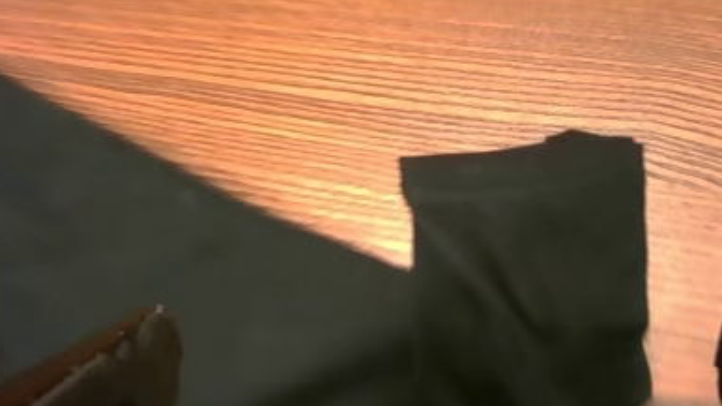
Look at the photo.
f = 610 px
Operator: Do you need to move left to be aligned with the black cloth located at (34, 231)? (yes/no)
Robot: Yes
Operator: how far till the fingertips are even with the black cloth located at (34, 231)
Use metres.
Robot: 0.16 metres
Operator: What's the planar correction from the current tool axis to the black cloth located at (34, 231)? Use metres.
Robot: 0.19 metres left, 0.09 metres down
